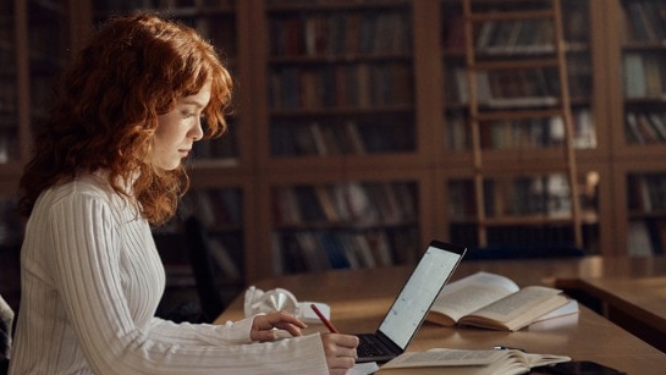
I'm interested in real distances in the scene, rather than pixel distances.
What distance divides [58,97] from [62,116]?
0.21 feet

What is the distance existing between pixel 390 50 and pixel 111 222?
4.07 meters

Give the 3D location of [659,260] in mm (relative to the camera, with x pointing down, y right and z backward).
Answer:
(233, 1039, -3538)

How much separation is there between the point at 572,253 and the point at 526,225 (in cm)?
173

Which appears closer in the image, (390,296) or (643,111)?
(390,296)

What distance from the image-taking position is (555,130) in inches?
217

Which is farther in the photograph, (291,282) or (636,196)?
(636,196)

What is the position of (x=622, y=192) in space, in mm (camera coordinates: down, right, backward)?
(23, 1443, -5512)

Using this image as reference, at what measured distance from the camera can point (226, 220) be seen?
18.4ft

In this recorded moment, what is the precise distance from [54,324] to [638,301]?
1.41 m

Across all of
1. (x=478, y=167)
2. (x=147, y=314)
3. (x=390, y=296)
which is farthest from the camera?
(x=478, y=167)

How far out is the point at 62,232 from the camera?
1.60m

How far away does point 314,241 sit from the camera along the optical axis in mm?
5619

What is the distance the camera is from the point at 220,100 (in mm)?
1952

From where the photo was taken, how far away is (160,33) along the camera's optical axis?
1.76 m

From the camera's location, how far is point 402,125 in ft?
18.3

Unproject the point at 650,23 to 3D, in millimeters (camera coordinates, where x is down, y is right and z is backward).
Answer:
(-825, 1600, -5536)

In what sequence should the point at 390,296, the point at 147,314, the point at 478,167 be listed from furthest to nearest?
1. the point at 478,167
2. the point at 390,296
3. the point at 147,314

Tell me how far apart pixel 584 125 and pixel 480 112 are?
1.70 ft

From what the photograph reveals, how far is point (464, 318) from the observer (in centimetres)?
226

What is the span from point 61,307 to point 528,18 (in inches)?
168

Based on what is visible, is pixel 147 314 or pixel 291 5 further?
pixel 291 5

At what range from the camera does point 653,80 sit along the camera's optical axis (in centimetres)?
553
